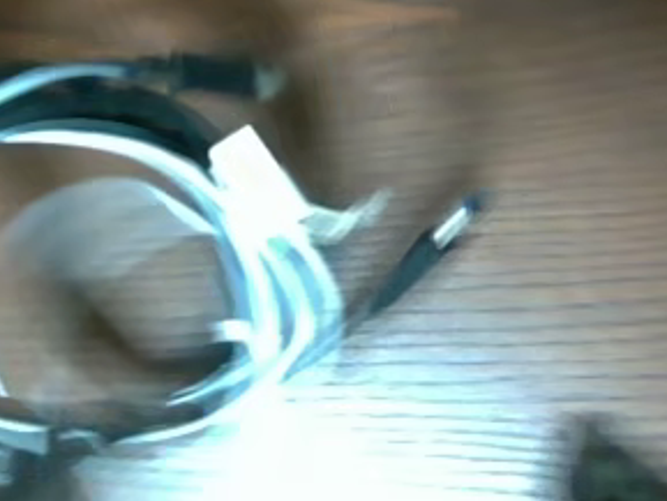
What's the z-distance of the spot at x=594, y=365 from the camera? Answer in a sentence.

In camera coordinates, the spot at x=594, y=365 has a depth of 21.1 centimetres.

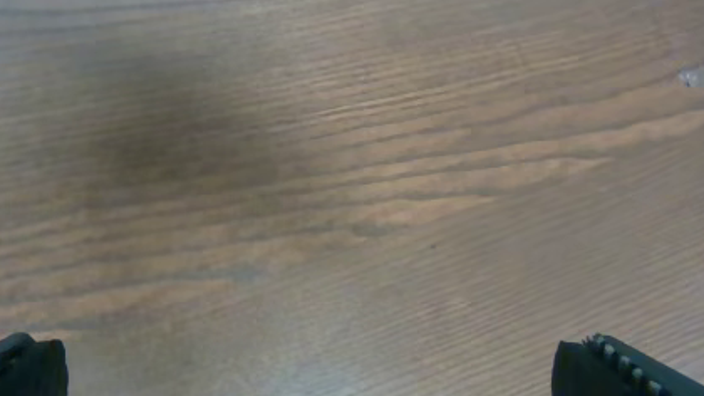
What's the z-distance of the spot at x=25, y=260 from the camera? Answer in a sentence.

In camera coordinates, the spot at x=25, y=260 has a depth of 29.5 centimetres.

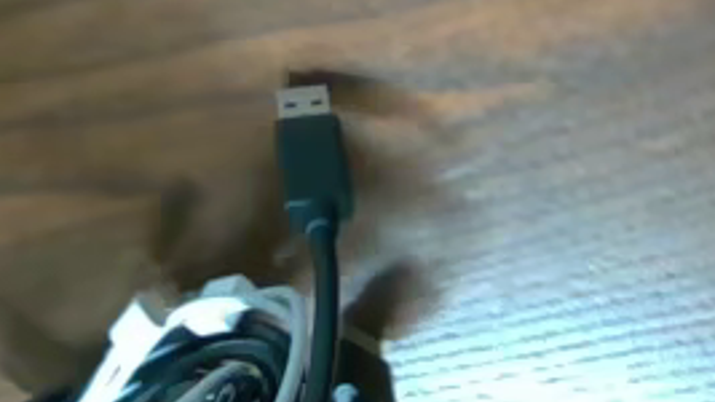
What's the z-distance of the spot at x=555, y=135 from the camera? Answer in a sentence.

In camera coordinates, the spot at x=555, y=135 has a depth of 19.2 centimetres.

